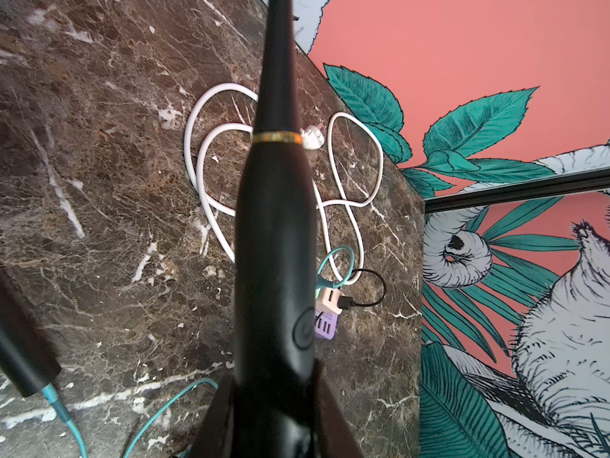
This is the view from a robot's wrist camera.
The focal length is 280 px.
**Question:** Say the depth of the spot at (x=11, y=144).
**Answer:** 18.4 cm.

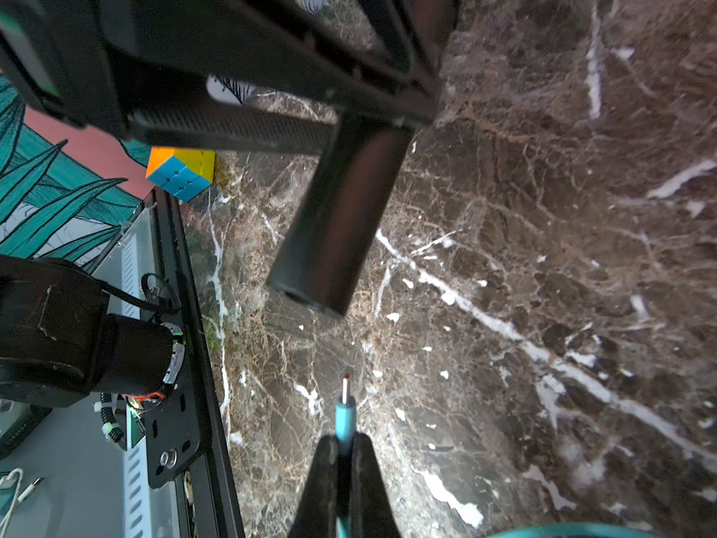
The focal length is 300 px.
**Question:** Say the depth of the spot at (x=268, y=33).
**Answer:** 5.3 cm.

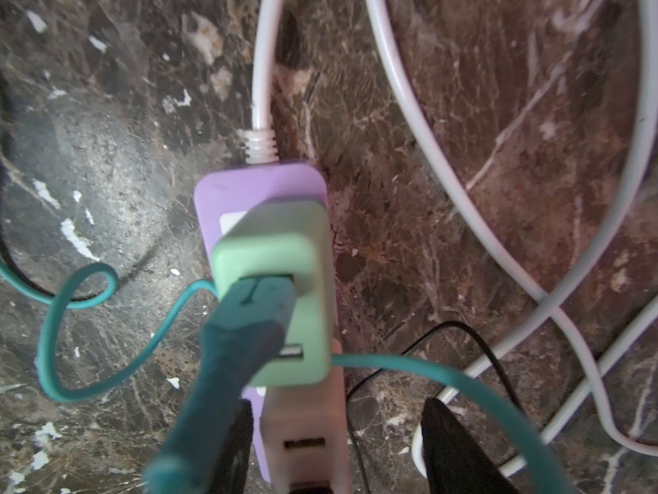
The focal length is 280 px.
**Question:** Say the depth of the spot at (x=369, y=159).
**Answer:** 13.3 cm.

